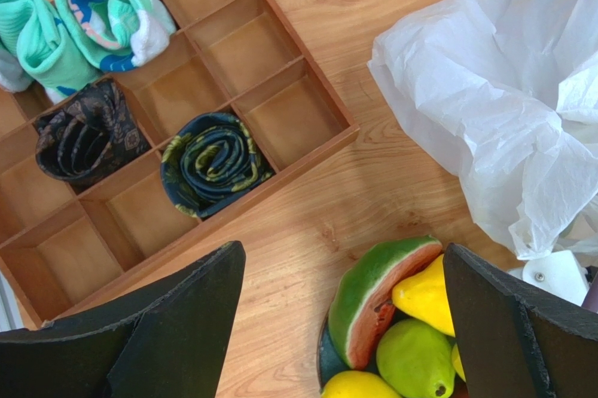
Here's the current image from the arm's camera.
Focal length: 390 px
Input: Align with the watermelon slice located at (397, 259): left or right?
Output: right
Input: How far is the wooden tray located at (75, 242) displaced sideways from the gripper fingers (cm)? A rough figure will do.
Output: left 28
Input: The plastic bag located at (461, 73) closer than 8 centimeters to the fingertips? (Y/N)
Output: N
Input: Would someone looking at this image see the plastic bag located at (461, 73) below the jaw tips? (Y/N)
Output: N
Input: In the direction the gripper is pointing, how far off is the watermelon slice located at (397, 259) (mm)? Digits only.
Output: 103
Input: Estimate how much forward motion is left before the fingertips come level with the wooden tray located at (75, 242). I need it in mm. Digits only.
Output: 139
